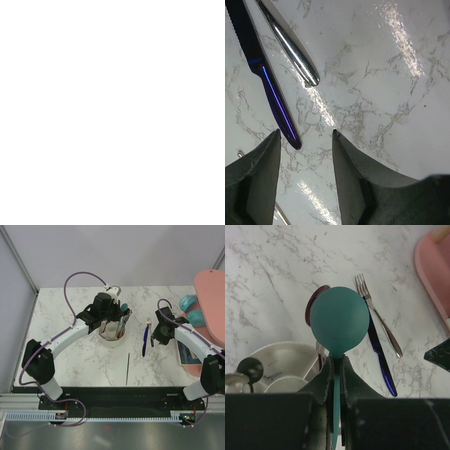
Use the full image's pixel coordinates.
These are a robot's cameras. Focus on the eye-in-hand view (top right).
Question: Suppose you drive the end effector forward by 4.3 inches. Would you still come up short of the blue-handled knife located at <270, 93>?
Answer: no

Question: What's the distance from the claw tips to the silver fork located at <290, 54>, in inches? Round it.
Answer: 4

